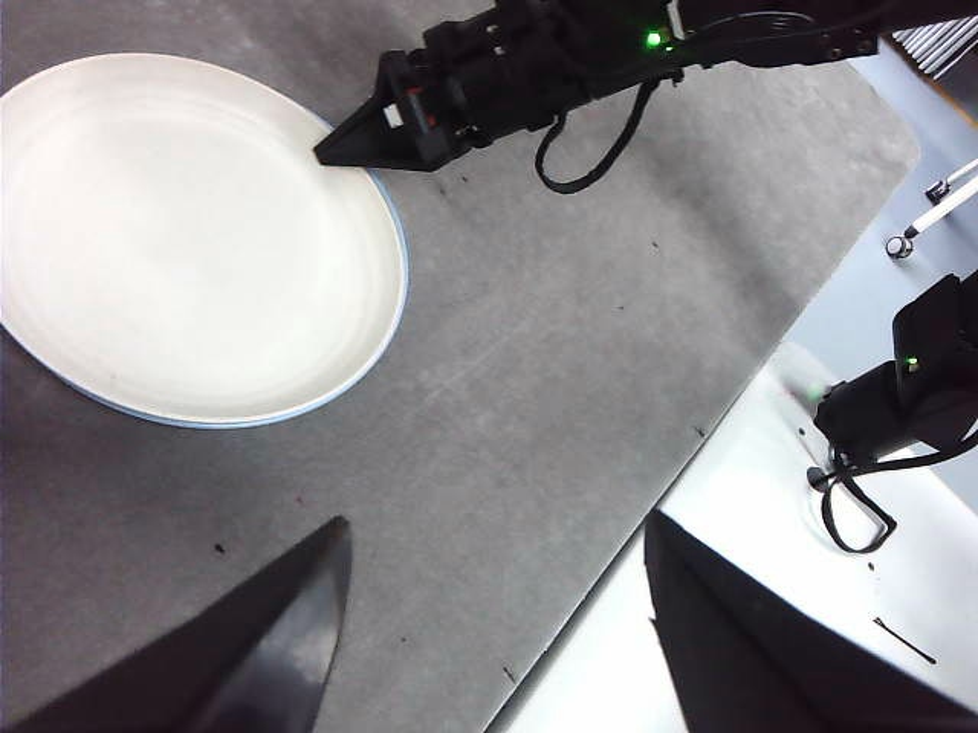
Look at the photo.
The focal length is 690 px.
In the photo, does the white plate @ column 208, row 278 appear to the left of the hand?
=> yes
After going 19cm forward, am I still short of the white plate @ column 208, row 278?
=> yes
